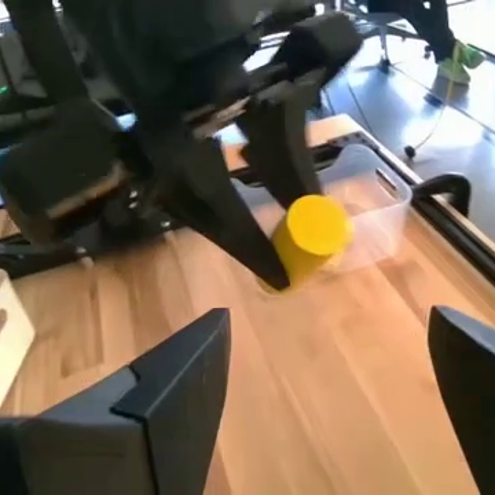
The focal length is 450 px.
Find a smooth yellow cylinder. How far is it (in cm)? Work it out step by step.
Position in the image: (312, 235)
Edges: (279, 256), (343, 208)
Size in the image = sqrt((343 - 279)^2 + (256 - 208)^2) = 80 px
Real size: about 3.8 cm
Depth = focal length * real size / size in the image = 450 * 3.8 / 80 = 21.4 cm
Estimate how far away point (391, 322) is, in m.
0.458
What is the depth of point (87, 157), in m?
0.165
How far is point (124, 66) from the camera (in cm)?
18.7
